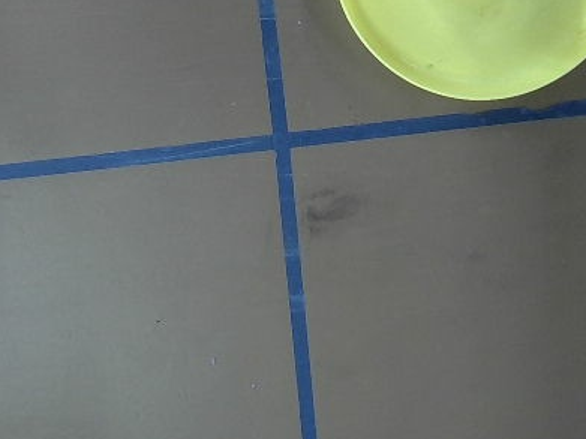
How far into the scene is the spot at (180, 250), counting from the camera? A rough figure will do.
Somewhere near 0.45 metres.
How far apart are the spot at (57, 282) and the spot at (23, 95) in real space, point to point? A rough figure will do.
Straight line: 0.12 metres.
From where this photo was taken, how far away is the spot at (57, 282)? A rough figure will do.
Looks like 0.45 metres.
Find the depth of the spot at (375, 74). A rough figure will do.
Around 0.44 metres.
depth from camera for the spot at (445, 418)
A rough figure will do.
I'd estimate 0.48 metres.
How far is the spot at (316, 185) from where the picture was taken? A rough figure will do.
0.45 metres.
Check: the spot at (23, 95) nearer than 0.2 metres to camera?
no
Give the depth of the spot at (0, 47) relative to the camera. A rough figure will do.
The depth is 0.42 metres.
